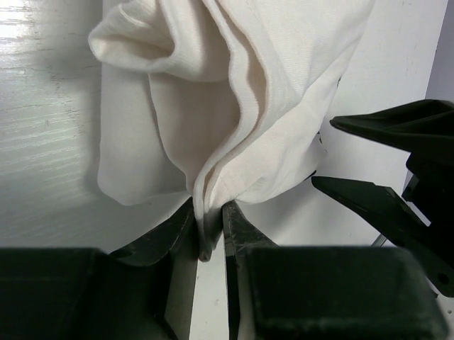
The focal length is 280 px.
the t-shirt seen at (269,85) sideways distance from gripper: right 2.6 centimetres
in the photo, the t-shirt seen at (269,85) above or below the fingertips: above
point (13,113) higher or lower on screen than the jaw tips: higher
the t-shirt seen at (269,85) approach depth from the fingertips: 2.2 centimetres
